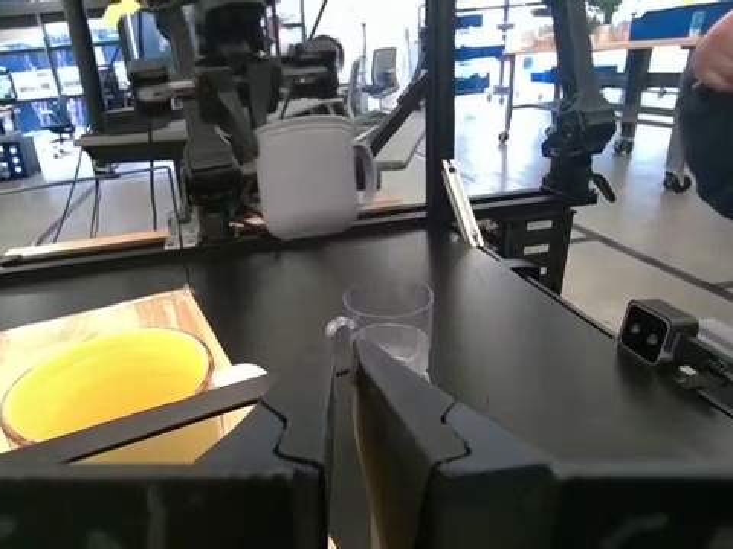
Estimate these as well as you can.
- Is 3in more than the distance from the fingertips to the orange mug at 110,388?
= No.
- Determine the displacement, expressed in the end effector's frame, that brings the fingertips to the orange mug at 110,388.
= 4.1in to the left, then 3.2in down, then 4.6in forward.
